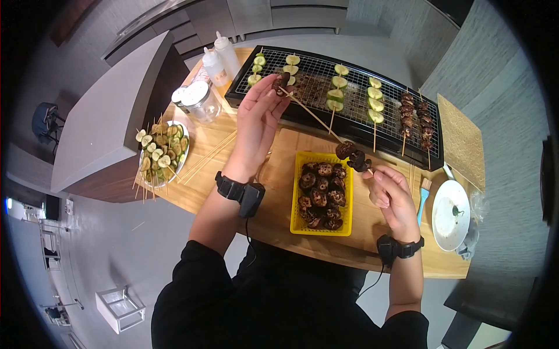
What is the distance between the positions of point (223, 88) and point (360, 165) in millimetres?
425

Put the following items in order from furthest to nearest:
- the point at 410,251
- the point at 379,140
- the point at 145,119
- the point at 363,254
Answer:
the point at 145,119 → the point at 379,140 → the point at 363,254 → the point at 410,251

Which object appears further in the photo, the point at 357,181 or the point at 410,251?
the point at 357,181

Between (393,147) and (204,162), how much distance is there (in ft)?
1.65

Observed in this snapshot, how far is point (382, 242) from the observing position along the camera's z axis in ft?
1.02

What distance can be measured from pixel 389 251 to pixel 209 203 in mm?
385

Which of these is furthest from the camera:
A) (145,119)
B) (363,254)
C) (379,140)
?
(145,119)

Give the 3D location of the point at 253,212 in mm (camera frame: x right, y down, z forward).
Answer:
(-53, 61, 341)

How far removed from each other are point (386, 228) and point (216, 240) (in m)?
0.39

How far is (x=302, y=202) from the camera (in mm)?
359

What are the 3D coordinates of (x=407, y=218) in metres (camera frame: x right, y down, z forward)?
(0.231, 0.069, 0.263)

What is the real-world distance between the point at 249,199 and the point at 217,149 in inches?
8.03

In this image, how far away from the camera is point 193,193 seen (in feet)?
1.41

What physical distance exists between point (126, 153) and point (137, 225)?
114.7cm

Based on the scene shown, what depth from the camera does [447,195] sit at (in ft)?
1.17

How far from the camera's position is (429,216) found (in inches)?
14.44

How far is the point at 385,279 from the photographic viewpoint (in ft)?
1.13

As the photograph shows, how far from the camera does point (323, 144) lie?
412mm

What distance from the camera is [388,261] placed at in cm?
32.3

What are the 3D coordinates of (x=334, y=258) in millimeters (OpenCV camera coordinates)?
(122, 177, 370)

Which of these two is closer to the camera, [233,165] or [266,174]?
[233,165]

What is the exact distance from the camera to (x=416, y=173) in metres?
0.39

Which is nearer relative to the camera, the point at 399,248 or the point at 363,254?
the point at 399,248
